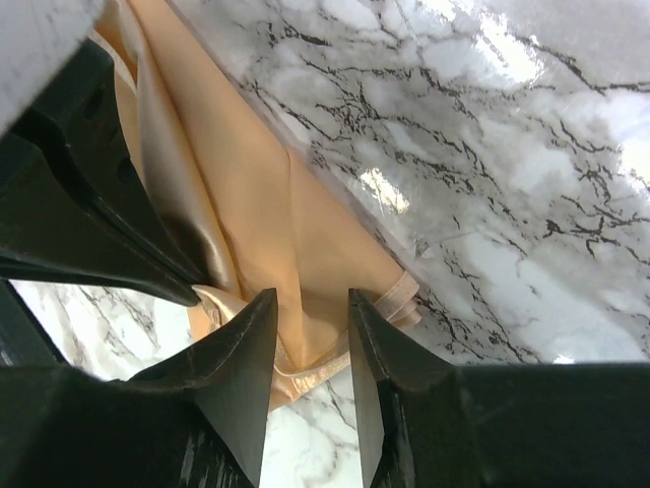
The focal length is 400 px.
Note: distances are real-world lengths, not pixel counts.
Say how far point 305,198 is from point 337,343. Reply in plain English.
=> Measured point to point, point 305,198 and point 337,343 are 0.061 m apart.
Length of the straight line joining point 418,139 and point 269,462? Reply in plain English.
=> The straight-line distance between point 418,139 and point 269,462 is 0.187 m.
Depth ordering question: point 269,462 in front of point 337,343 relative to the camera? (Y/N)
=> N
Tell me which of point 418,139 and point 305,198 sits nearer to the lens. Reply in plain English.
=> Of point 418,139 and point 305,198, nearest the camera position is point 418,139.
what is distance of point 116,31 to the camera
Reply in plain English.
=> From where the picture was taken, point 116,31 is about 0.174 m away.
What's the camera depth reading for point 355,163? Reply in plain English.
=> Along the camera's viewing axis, point 355,163 is 0.151 m out.
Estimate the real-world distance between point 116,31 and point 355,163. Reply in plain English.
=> Going straight from point 116,31 to point 355,163 covers 0.124 m.
